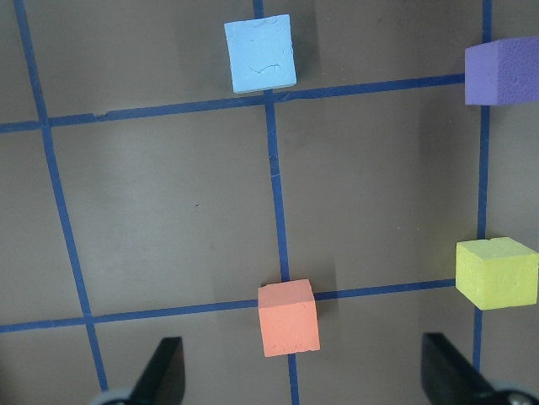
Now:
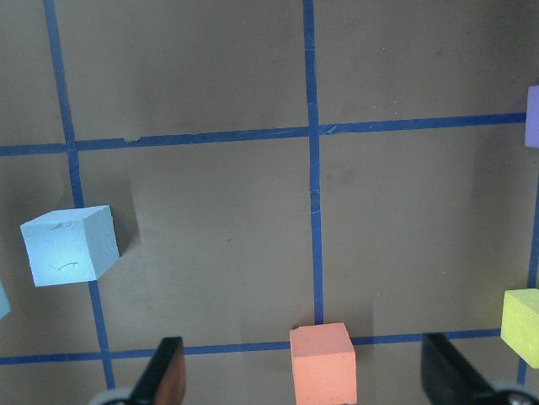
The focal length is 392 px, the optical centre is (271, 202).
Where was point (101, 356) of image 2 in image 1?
[84, 321]
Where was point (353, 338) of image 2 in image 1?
[317, 293]
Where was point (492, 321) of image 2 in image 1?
[446, 272]
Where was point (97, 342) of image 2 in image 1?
[79, 308]
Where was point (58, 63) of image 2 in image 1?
[28, 45]
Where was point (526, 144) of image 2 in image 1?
[467, 103]
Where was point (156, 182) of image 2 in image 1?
[125, 153]
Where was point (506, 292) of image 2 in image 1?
[458, 243]
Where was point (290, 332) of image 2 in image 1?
[259, 289]
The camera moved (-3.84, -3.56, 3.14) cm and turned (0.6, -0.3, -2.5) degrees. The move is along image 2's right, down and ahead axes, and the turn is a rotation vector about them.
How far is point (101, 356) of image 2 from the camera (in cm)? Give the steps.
In image 1: (84, 321)
Lens distortion: small
With the camera's turn undone = (84, 321) rotated by (-0.6, 0.3, 2.5) degrees = (81, 317)
Disparity in y = 317 − 356 = -39 px
Pixels from centre = 317 − 202 = 115 px
Depth = (focal length × move down − pixels from centre × move ahead) ÷ disparity = (392 × (-3.56) − 115 × 3.14) ÷ (-39) = (-1395.52 − 361.1) ÷ (-39) = -1756.62 ÷ (-39) = 45.0 cm
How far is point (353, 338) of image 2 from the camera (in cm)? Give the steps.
In image 1: (317, 293)
Lens distortion: small
With the camera's turn undone = (317, 293) rotated by (-0.6, 0.3, 2.5) degrees = (315, 299)
Disparity in y = 299 − 338 = -39 px
Pixels from centre = 299 − 202 = 97 px
Depth = (focal length × move down − pixels from centre × move ahead) ÷ disparity = (392 × (-3.56) − 97 × 3.14) ÷ (-39) = (-1395.52 − 304.58) ÷ (-39) = -1700.1 ÷ (-39) = 43.6 cm
